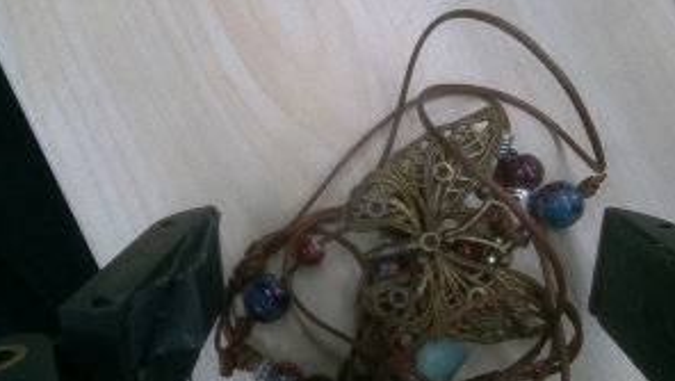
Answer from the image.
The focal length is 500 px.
Could you estimate how far point column 240, row 224 is from the camera? [m] Return JSON.
=> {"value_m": 0.110}
Could you estimate how far point column 115, row 53 is from the camera? [m] Return JSON.
=> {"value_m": 0.115}
Could you estimate how far point column 448, row 7 is from the camera? [m] Return JSON.
=> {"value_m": 0.112}
